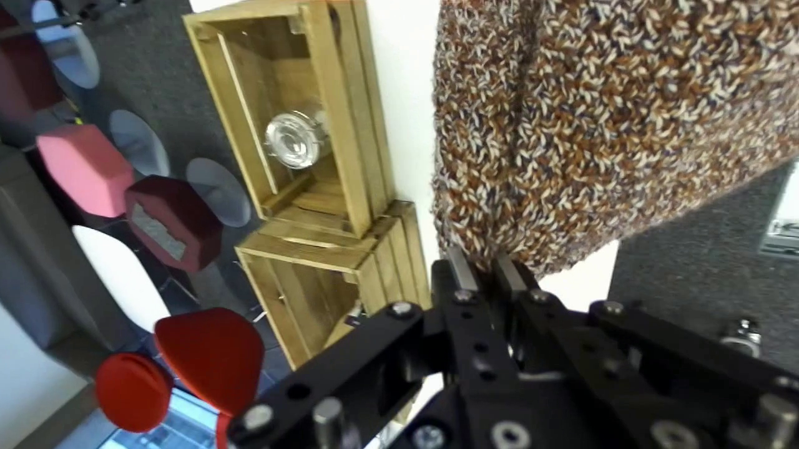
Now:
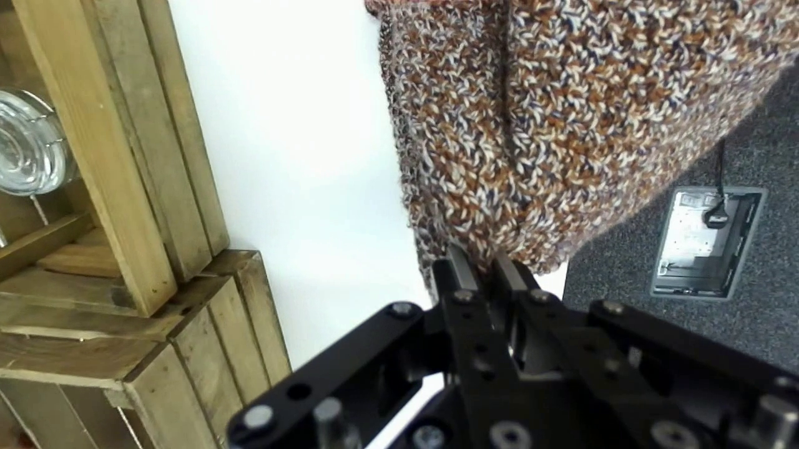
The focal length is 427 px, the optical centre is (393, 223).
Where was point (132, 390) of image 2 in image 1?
[358, 274]
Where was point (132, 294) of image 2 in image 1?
[353, 225]
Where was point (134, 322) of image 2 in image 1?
[351, 240]
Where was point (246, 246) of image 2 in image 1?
[406, 198]
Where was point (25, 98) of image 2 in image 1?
[301, 117]
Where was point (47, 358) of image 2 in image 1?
[313, 255]
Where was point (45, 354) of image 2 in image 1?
[311, 253]
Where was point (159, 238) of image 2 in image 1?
[365, 195]
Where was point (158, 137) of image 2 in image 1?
[366, 138]
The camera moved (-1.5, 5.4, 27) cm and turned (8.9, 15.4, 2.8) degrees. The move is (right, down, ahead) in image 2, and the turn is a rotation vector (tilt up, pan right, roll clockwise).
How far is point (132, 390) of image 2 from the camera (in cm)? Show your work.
In image 1: (358, 274)
Lens distortion: small
With the camera's turn undone = (358, 274) rotated by (-8.9, -15.4, -2.8) degrees = (238, 354)
Parallax in x = 238 − 132 = 106 px
Pixels from centre = 238 − 393 = -155 px
Depth = (focal length × move right − pixels from centre × move ahead) / parallax = (427 × (-1.5) − (-155) × 27) / 106 = (-640.5 − (-4185)) / 106 = 3544.5 / 106 = 33.4 cm
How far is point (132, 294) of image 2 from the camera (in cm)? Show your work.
In image 1: (353, 225)
Lens distortion: small
With the camera's turn undone = (353, 225) rotated by (-8.9, -15.4, -2.8) degrees = (231, 300)
Parallax in x = 231 − 132 = 99 px
Pixels from centre = 231 − 393 = -162 px
Depth = (focal length × move right − pixels from centre × move ahead) / parallax = (427 × (-1.5) − (-162) × 27) / 99 = (-640.5 − (-4374)) / 99 = 3733.5 / 99 = 37.7 cm
